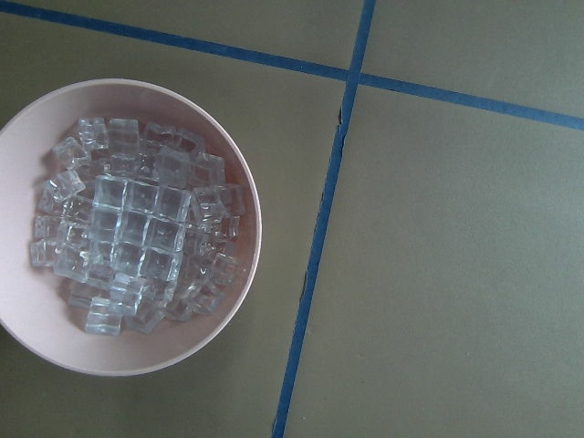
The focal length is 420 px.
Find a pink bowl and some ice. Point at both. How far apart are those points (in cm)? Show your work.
Pink bowl: pixel (37, 317), depth: about 31.4 cm
Ice: pixel (69, 152), depth: about 33.0 cm
Difference across the image: about 12.6 cm
Depth difference = 33.0 - 31.4 = 1.6 cm
Distance = sqrt(difference across the image^2 + depth difference^2) = sqrt(12.6^2 + 1.6^2) = 12.7 cm
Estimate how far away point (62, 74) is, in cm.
37.9
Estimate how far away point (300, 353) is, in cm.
38.0
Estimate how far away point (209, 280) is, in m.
0.333
